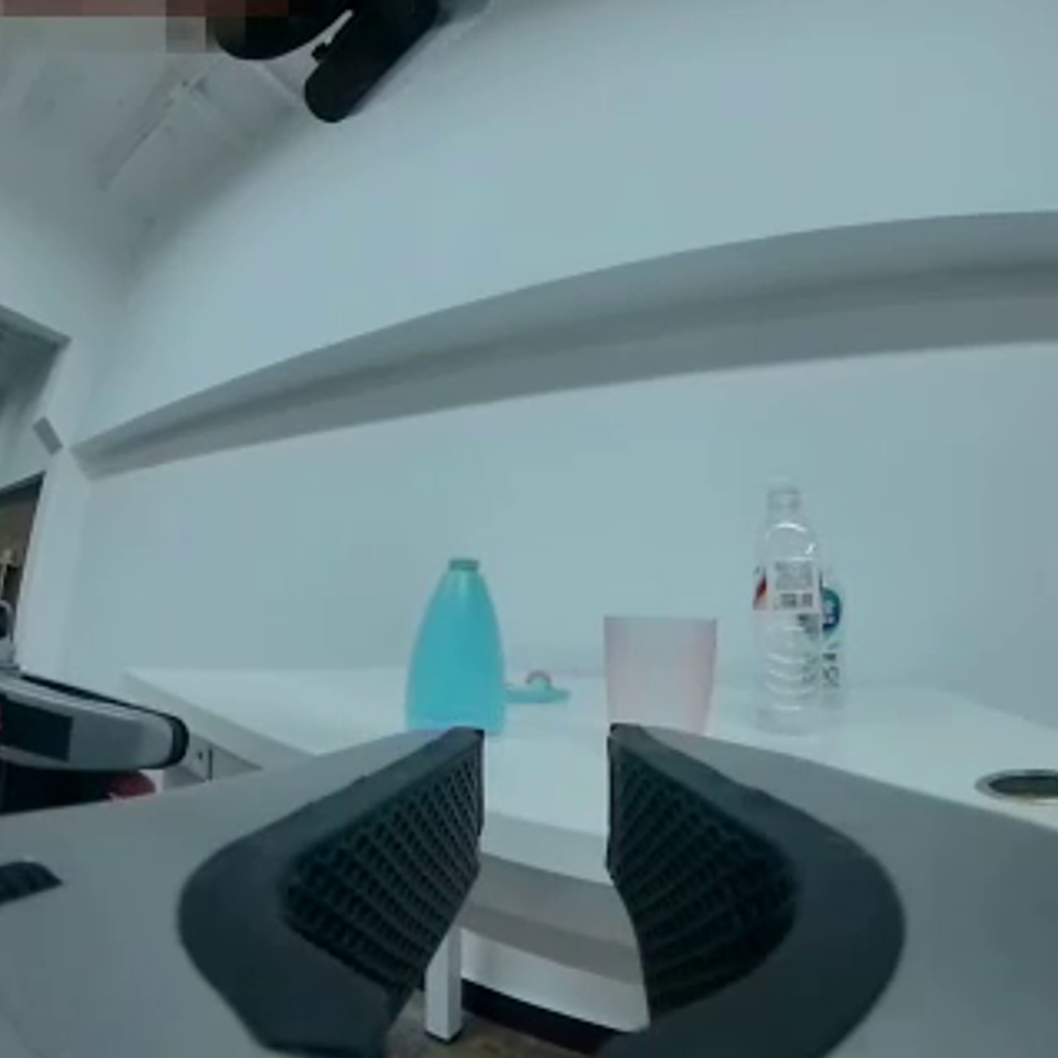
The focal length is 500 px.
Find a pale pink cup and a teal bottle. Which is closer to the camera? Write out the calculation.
Pale pink cup: pixel (661, 658), depth ≈ 30.4 cm
Teal bottle: pixel (456, 681), depth ≈ 37.2 cm
Compare the depths: 30.4 < 37.2
Closer: pale pink cup
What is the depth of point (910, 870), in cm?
4.8
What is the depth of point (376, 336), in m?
1.164
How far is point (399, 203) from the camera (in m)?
1.268
